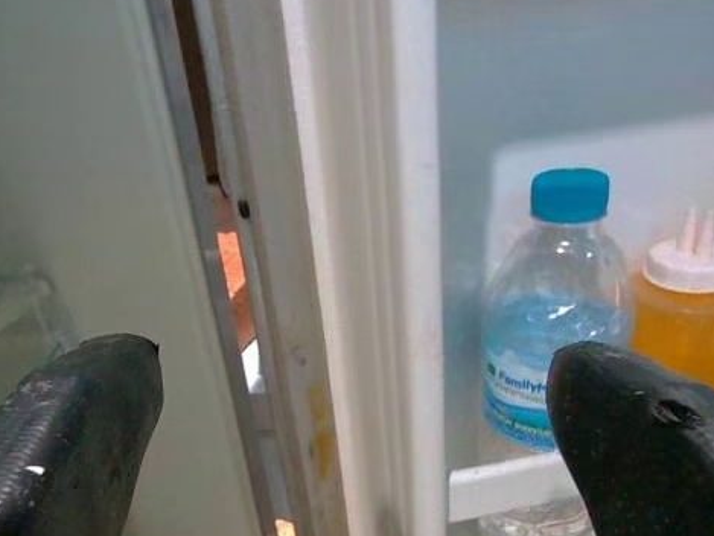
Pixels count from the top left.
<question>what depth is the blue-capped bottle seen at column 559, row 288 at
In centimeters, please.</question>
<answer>23.8cm.</answer>
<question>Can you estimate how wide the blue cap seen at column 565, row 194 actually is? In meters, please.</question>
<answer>0.028m.</answer>
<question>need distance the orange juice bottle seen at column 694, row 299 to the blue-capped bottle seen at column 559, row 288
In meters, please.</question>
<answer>0.066m.</answer>
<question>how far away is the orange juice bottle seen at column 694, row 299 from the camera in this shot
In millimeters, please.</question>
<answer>255mm.</answer>
